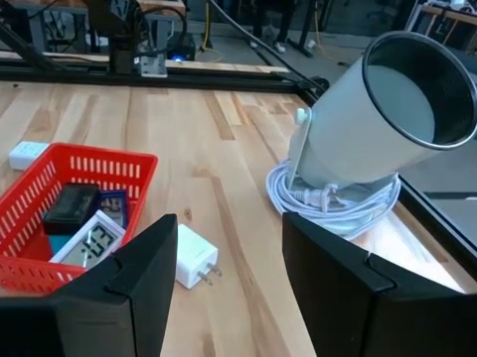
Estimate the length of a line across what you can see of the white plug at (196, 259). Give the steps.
True size ≈ 4.3 cm
Endpoints: (195, 285), (198, 234)
Size in the image = √((198 − 195)² + (285 − 234)²) = 51 px
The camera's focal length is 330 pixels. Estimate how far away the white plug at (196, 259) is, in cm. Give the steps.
Depth = focal length × true size / size in the image = 330 × 4.3 / 51 = 27.8 cm
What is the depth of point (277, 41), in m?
4.01
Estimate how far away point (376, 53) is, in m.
0.28
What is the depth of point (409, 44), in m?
0.28
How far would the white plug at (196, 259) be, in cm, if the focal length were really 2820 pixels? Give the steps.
Depth = focal length × true size / size in the image = 2820 × 4.3 / 51 = 237.8 cm
